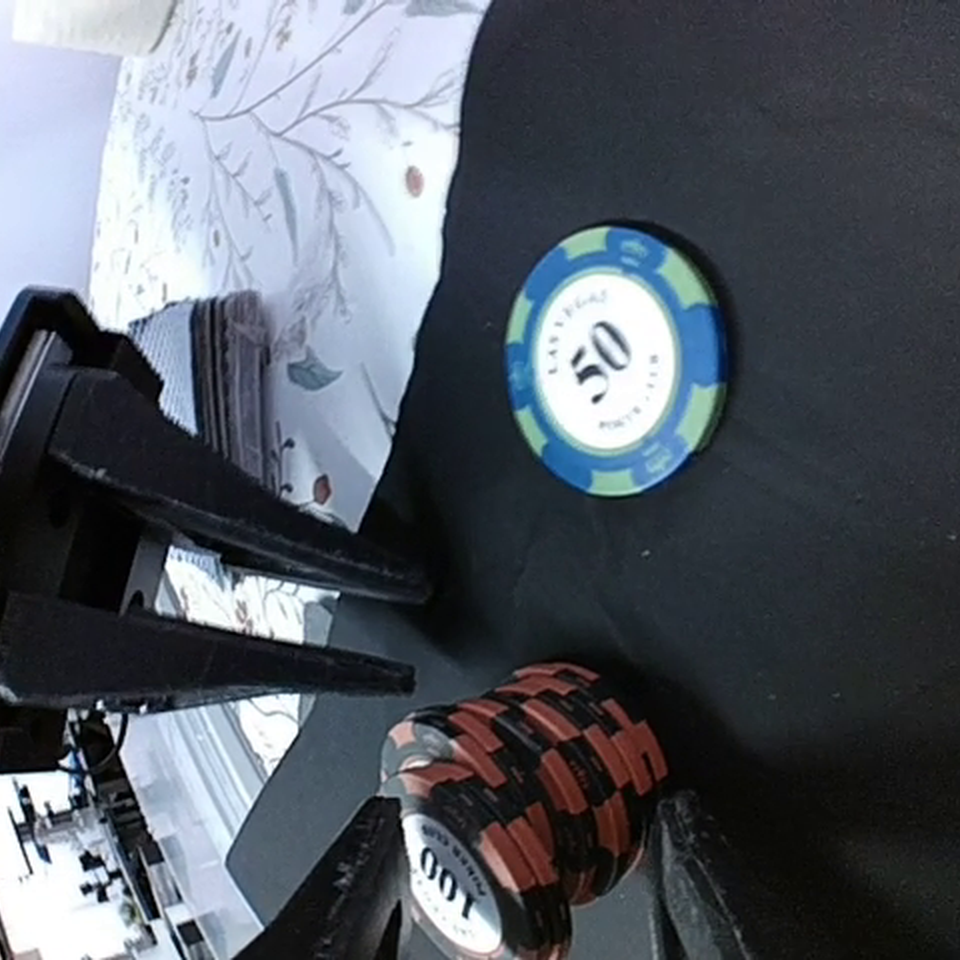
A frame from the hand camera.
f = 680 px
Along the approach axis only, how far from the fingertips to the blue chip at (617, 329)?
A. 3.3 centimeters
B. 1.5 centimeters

A

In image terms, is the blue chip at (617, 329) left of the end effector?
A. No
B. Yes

A

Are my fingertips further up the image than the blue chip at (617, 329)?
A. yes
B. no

B

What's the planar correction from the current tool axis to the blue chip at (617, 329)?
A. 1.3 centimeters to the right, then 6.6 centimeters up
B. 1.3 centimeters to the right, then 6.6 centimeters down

A

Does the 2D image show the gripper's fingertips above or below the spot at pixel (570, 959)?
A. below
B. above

B

